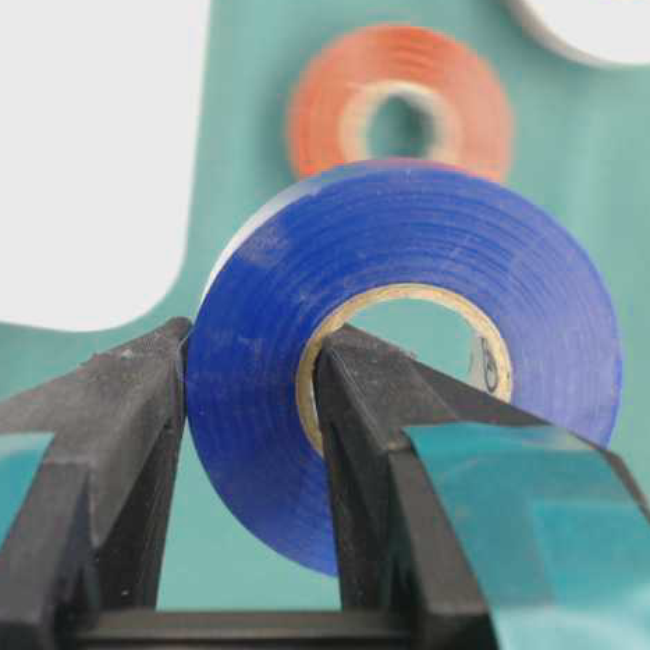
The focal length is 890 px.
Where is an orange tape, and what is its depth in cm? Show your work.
Pixel: (373, 64)
Edges: (293, 100), (507, 103)
Apparent size = √((507 - 293)² + (103 - 100)²) = 214 px
Actual size ≈ 7.6 cm
Distance from the camera = focal length × actual size / apparent size = 890 × 7.6 / 214 = 31.6 cm
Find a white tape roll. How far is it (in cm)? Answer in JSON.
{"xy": [608, 24], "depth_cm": 31.2}
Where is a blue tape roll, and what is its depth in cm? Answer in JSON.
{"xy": [358, 228], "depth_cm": 11.9}
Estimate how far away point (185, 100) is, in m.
0.286
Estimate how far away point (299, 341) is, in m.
0.123
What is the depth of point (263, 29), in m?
0.325
